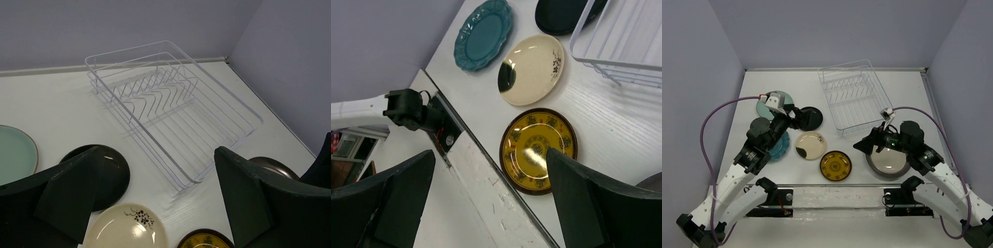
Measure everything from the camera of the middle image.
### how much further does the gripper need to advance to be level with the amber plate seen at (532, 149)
Approximately 4.8 inches

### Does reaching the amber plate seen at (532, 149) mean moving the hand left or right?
Right

